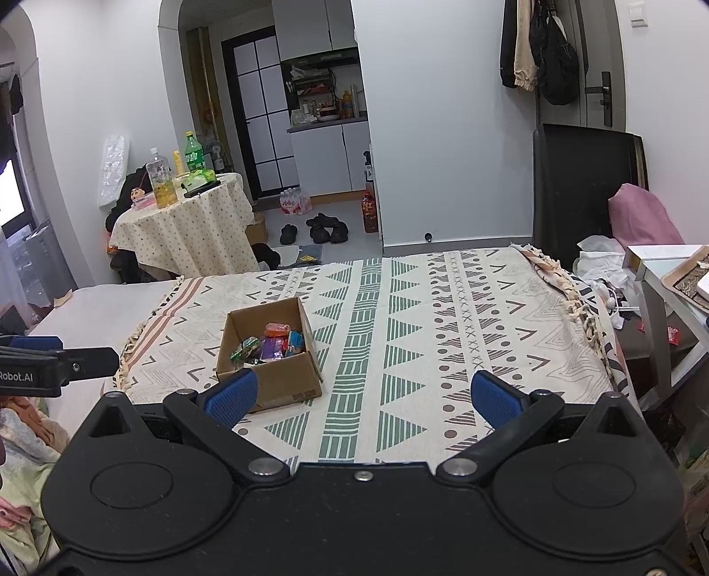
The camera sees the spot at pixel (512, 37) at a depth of 3.6 feet.
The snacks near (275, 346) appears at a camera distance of 2.0 feet.
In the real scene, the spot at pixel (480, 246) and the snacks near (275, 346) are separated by 5.1 feet, point to point.
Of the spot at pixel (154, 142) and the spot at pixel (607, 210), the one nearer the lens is the spot at pixel (607, 210).
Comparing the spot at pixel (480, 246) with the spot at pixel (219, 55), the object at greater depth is the spot at pixel (219, 55).
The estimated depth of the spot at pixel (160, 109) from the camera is 4.9 feet.
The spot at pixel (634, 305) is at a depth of 2.0 feet.
